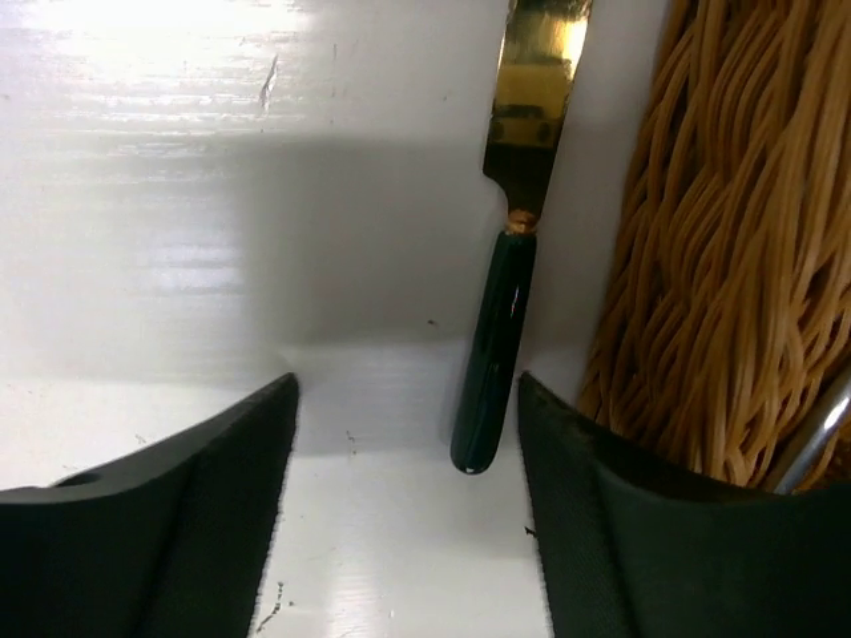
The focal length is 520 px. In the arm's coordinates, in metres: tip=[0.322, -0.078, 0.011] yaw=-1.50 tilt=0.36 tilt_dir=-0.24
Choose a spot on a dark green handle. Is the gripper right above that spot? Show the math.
Dark green handle: pixel (488, 378)
Where the gripper would land: (404, 379)
Error right in the image ≈ 0.022 m
Error up in the image ≈ 0.005 m
Image right, in the arm's axes = (cos(yaw), sin(yaw)) = (cos(-1.50), sin(-1.50)) = (0.071, -0.997)
Image up, in the arm's axes = (-sin(yaw), cos(yaw)) = (0.997, 0.071)
Move = error right * image right + error up * image up = 0.022 * (0.071, -0.997) + 0.005 * (0.997, 0.071) = (0.007, -0.022) m
Target = tip + move = (0.322, -0.078) + (0.007, -0.022) = (0.329, -0.100) m
Distance to move = sqrt(0.007^2 + (-0.022)^2) = 0.023 m
Lined up (within 0.02 m)? 0.023 >= 0.02, so no
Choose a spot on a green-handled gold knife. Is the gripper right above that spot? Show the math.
Green-handled gold knife: pixel (545, 29)
Where the gripper would land: (404, 379)
Error right in the image ≈ 0.028 m
Error up in the image ≈ 0.089 m
Image right, in the arm's axes = (cos(yaw), sin(yaw)) = (cos(-1.50), sin(-1.50)) = (0.071, -0.997)
Image up, in the arm's axes = (-sin(yaw), cos(yaw)) = (0.997, 0.071)
Move = error right * image right + error up * image up = 0.028 * (0.071, -0.997) + 0.089 * (0.997, 0.071) = (0.091, -0.022) m
Target = tip + move = (0.322, -0.078) + (0.091, -0.022) = (0.413, -0.100) m
Distance to move = sqrt(0.091^2 + (-0.022)^2) = 0.094 m
Lined up (within 0.02 m)? 0.094 >= 0.02, so no
